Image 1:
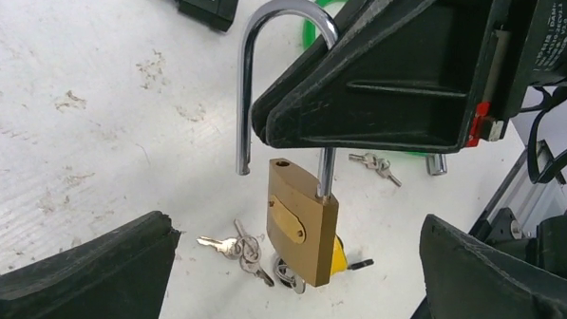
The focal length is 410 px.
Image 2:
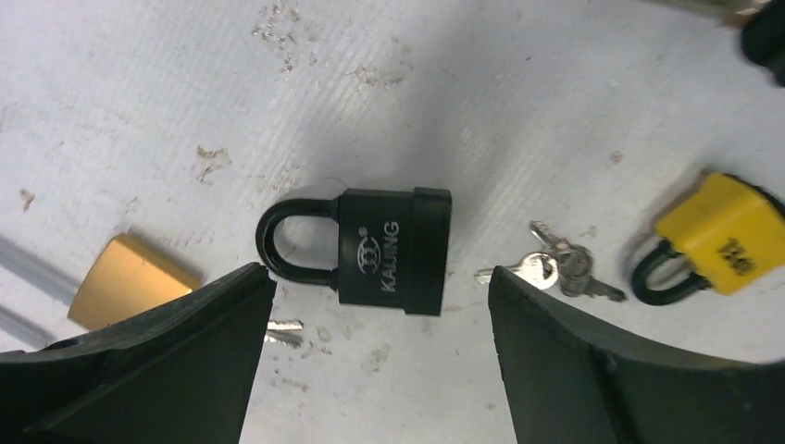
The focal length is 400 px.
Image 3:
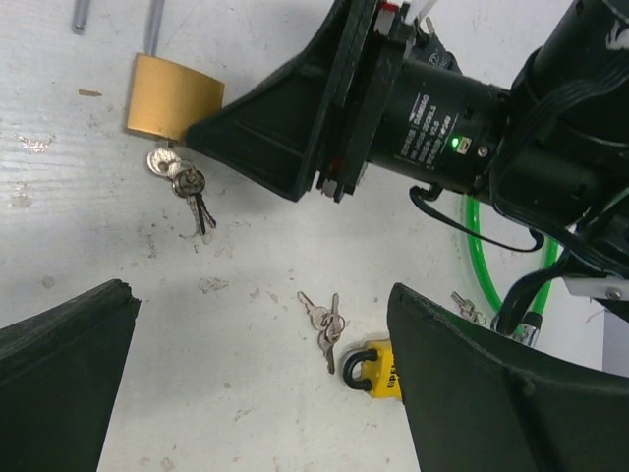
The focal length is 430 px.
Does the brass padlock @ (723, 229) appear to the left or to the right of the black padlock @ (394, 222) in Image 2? Right.
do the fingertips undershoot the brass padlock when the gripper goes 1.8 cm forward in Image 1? Yes.
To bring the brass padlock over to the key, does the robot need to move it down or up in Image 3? Down.
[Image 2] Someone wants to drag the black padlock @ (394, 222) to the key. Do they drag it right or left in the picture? Right.
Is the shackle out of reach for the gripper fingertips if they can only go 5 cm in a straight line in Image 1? Yes.
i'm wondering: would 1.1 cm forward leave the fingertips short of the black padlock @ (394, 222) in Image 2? Yes.
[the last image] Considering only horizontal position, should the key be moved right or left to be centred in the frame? Right.
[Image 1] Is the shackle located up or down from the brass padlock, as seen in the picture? Up.
